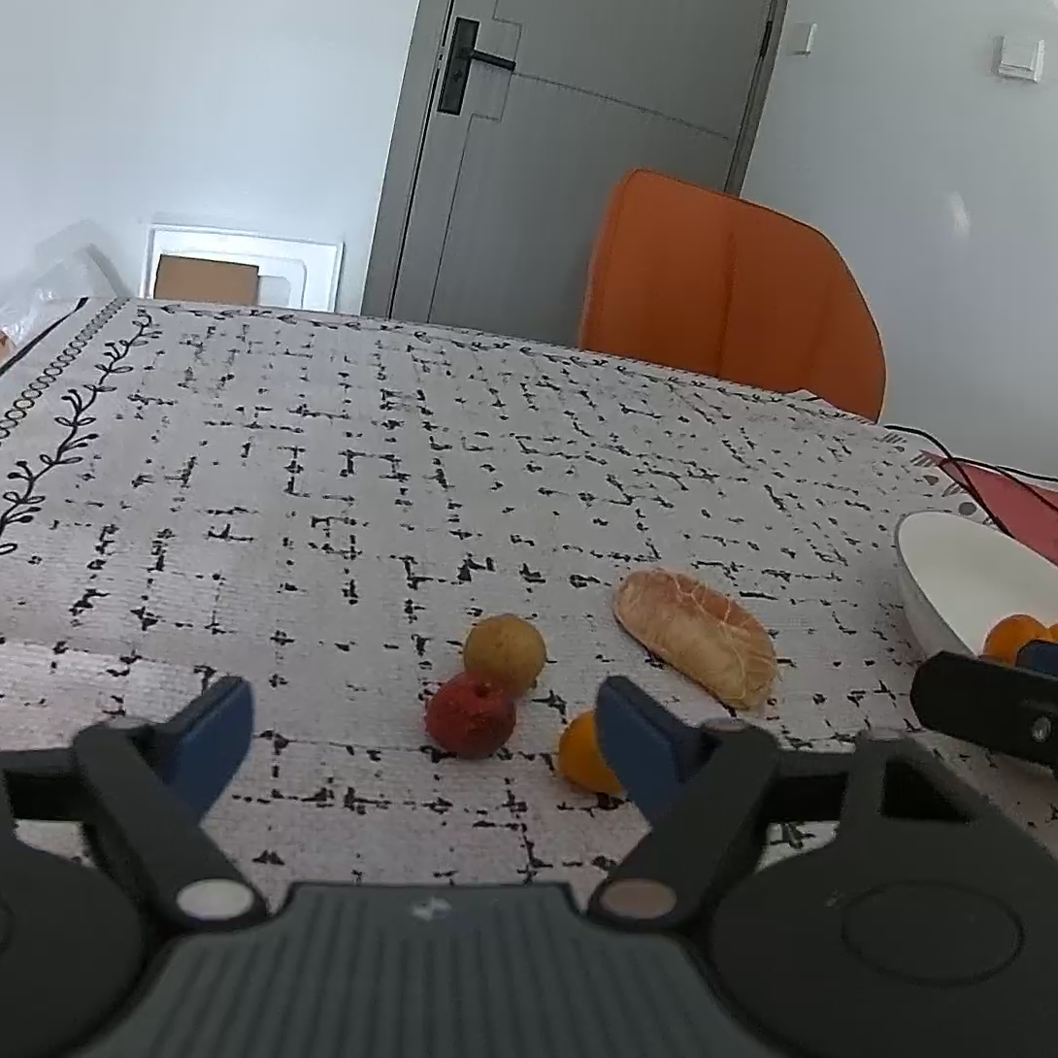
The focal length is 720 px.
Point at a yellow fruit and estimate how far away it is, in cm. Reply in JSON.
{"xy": [503, 646], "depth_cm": 21.2}
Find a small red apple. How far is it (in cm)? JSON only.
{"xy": [471, 716], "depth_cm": 19.2}
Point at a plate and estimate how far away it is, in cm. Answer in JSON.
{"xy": [967, 576], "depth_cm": 32.3}
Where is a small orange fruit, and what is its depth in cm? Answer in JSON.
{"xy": [1015, 629], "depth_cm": 24.6}
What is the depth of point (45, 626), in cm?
20.0
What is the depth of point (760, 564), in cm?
31.9
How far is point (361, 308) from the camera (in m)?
1.697
